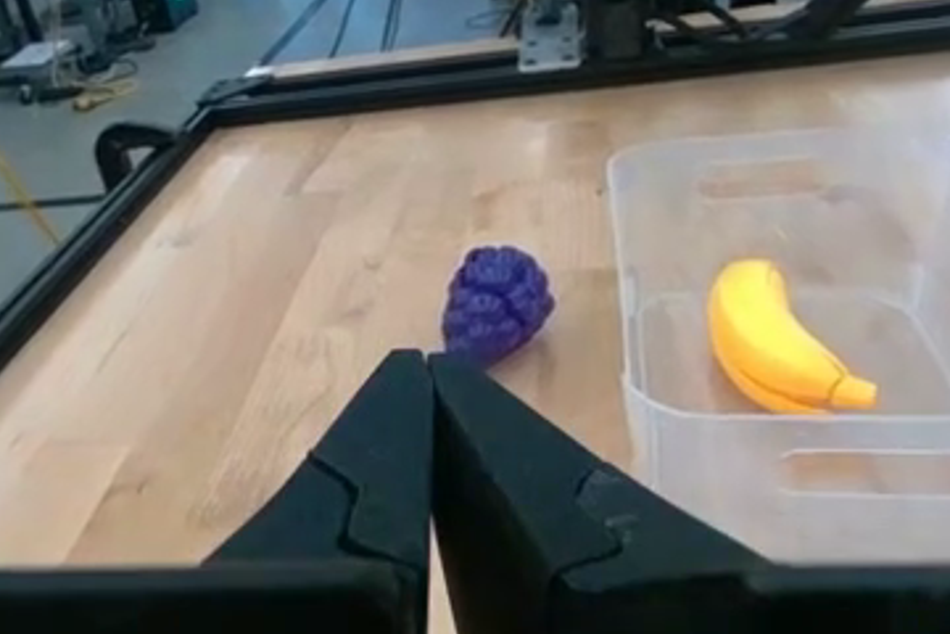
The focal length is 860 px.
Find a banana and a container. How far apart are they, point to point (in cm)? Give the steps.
Banana: at (785, 371), depth ≈ 31.8 cm
Container: at (861, 212), depth ≈ 39.9 cm
Difference across the image ≈ 9.9 cm
Depth difference = 39.9 − 31.8 = 8.1 cm
Distance = √(difference across the image² + depth difference²) = √(9.9² + 8.1²) = 12.8 cm
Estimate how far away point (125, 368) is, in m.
0.452
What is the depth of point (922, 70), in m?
0.595
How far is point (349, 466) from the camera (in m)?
0.074
